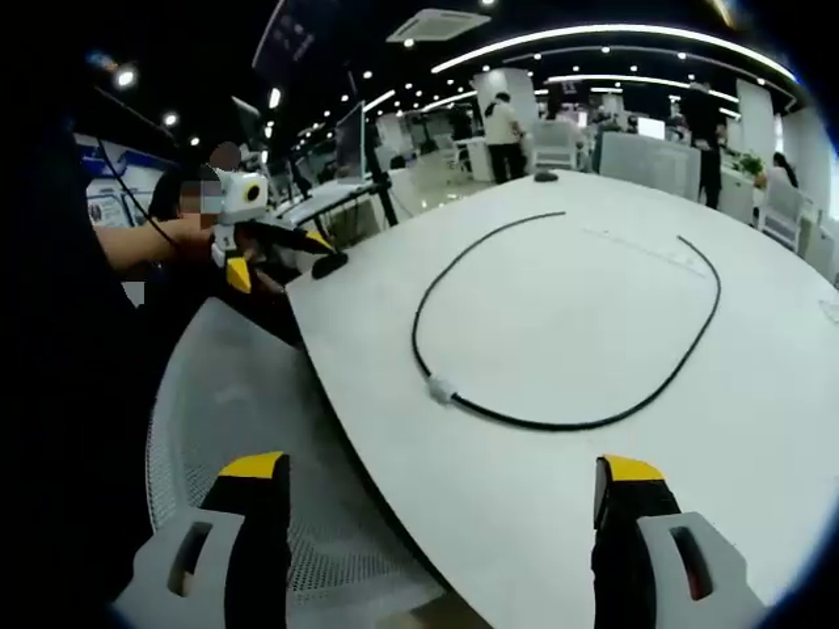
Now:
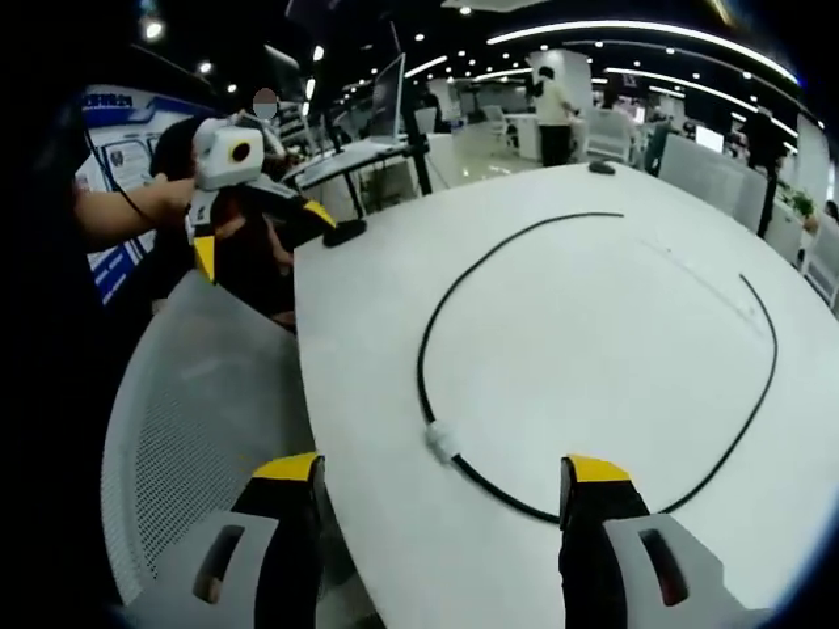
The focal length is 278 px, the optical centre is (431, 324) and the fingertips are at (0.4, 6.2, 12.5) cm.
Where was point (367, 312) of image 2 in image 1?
[362, 319]
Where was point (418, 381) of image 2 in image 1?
[415, 356]
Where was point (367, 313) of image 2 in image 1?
[363, 320]
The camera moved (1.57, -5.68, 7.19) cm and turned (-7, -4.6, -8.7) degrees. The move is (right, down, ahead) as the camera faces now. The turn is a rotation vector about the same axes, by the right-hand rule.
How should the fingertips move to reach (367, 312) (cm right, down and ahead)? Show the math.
Match in image 1: (362, 319)
Lens distortion: small
Without the rotation = (362, 319) rotated by (7, 4.6, 8.7) degrees = (389, 277)
Shift in y = 277 − 312 = -35 px
Pixels from centre = 277 − 324 = -47 px
Depth = (focal length × move down − pixels from centre × move ahead) / shift = (278 × (-5.68) − (-47) × 7.19) / (-35) = (-1579.04 − (-337.93)) / (-35) = -1241.11 / (-35) = 35.5 cm
Right of the camera ≈ -8.3 cm
Down from the camera ≈ -1.6 cm
Offset = (right, down, depth) − fingertips = (-8.3, -1.6, 35.5) − (0.4, 6.2, 12.5) = (-8.7, -7.8, 23.0) cm
Is that point where the fingertips would close? no
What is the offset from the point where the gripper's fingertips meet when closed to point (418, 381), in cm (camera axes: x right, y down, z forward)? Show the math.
Match in image 1: (415, 356)
Lens distortion: small
Without the rotation = (415, 356) rotated by (7, 4.6, 8.7) degrees = (435, 321)
Shift in y = 321 − 381 = -60 px
Pixels from centre = 321 − 324 = -3 px
Depth = (focal length × move down − pixels from centre × move ahead) / shift = (278 × (-5.68) − (-3) × 7.19) / (-60) = (-1579.04 − (-21.57)) / (-60) = -1557.47 / (-60) = 26.0 cm
Right of the camera = (x − centre x) × depth / focal length = (418 − 431) × 26.0 / 278 = -1.2 cm
Down from the camera = (y − centre y) × depth / focal length = (381 − 324) × 26.0 / 278 = 5.3 cm
Offset = (right, down, depth) − fingertips = (-1.2, 5.3, 26.0) − (0.4, 6.2, 12.5) = (-1.6, -0.9, 13.5) cm
Is that point where the fingertips would close? no
